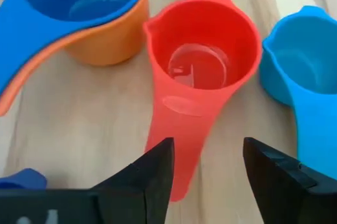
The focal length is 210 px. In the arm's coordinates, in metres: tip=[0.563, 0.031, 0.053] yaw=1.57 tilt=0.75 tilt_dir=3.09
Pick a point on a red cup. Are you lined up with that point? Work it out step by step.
Red cup: at (202, 59)
Going straight down, the gripper lands at: (204, 160)
Error right in the image ≈ -0.001 m
Error up in the image ≈ 0.083 m
Image right, in the arm's axes = (cos(yaw), sin(yaw)) = (cos(1.57), sin(1.57)) = (0.001, 1.000)
Image up, in the arm's axes = (-sin(yaw), cos(yaw)) = (-1.000, 0.001)
Move = error right * image right + error up * image up = -0.001 * (0.001, 1.000) + 0.083 * (-1.000, 0.001) = (-0.083, -0.001) m
New position = tip + move = (0.563, 0.031) + (-0.083, -0.001) = (0.480, 0.030) m
Length of the move = sqrt((-0.083)^2 + (-0.001)^2) = 0.083 m
Lined up (within 0.02 m)? 0.083 >= 0.02, so no
